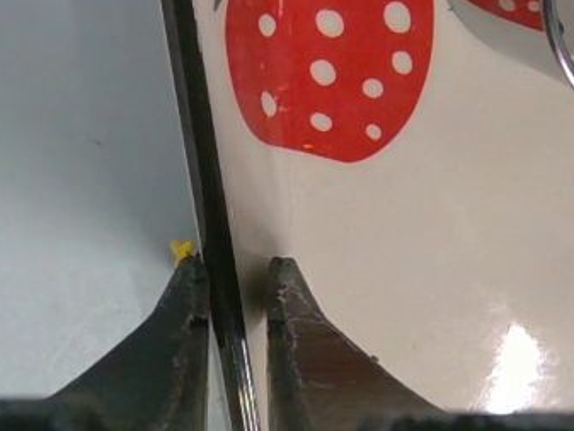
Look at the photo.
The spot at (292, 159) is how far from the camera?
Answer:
~0.144 m.
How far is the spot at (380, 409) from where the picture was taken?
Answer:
~0.078 m.
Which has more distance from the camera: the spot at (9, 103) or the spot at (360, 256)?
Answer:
The spot at (360, 256).
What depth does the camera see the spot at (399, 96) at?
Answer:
~0.146 m.
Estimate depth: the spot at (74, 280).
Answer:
~0.145 m.
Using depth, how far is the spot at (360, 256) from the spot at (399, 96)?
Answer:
~0.037 m.
